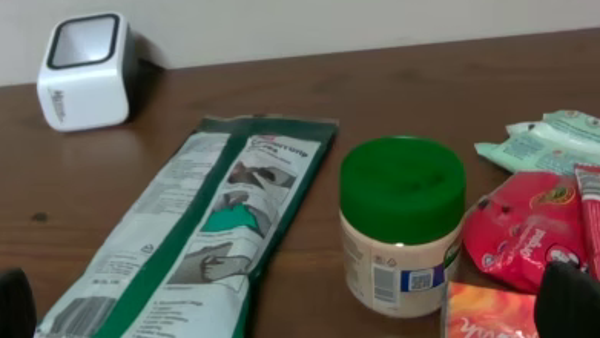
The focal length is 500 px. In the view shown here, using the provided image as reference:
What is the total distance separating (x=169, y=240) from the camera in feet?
1.107

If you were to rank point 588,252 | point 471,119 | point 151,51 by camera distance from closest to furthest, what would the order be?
point 588,252, point 471,119, point 151,51

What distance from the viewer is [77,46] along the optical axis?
51.0 centimetres

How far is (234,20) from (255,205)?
0.320 metres

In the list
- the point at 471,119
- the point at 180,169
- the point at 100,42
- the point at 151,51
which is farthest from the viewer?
the point at 151,51

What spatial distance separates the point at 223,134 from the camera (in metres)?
0.453

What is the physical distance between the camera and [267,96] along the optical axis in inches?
20.94

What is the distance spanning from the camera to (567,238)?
10.98 inches

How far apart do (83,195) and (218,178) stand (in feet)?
0.410

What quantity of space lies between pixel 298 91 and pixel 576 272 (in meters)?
0.459

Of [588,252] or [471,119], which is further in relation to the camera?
[471,119]

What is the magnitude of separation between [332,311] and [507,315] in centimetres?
9.5

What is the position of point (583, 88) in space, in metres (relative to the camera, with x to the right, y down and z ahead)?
(0.270, -0.078, 0.480)

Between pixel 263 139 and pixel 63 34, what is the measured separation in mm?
277

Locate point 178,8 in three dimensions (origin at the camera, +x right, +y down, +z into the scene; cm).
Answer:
(-14.6, -19.3, 58.0)

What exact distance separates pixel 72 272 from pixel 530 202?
1.016ft

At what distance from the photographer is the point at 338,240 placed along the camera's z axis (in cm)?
34.4

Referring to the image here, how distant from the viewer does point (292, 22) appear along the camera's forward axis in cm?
59.2

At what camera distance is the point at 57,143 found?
1.633 ft

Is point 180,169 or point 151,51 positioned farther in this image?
point 151,51

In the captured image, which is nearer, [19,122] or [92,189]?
[92,189]

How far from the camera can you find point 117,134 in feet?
1.639

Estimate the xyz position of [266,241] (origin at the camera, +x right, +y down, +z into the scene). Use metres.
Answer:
(-0.022, 0.047, 0.328)
